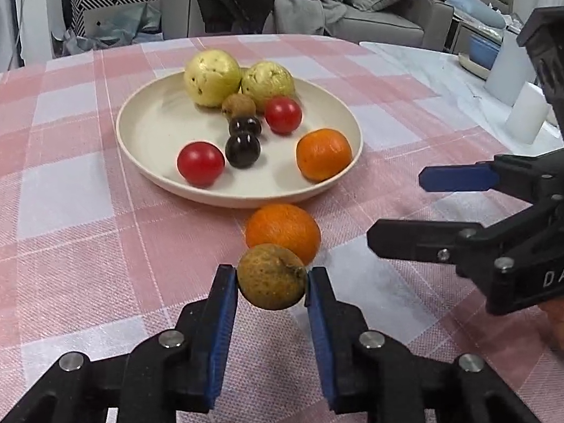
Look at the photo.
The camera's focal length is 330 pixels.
Query: Would nudging the camera rightward bring the pink checked cloth near 26,246 closer to the middle of the view?
Result: No.
Query: To push the cream plate near 159,119 off the nearer of the photo's left and right edges, which side of it do I poke, right or left?
Result: Right.
